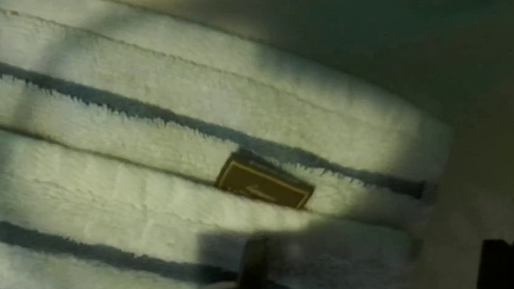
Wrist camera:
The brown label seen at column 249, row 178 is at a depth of 0.159 m.
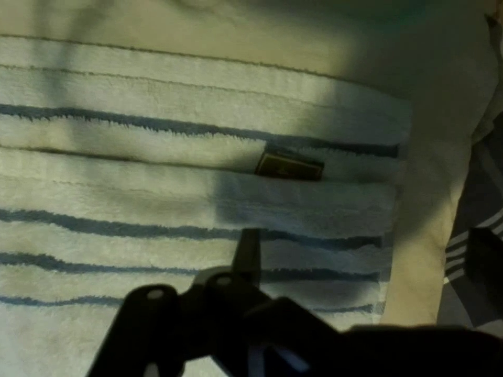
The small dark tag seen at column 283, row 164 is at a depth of 0.199 m.
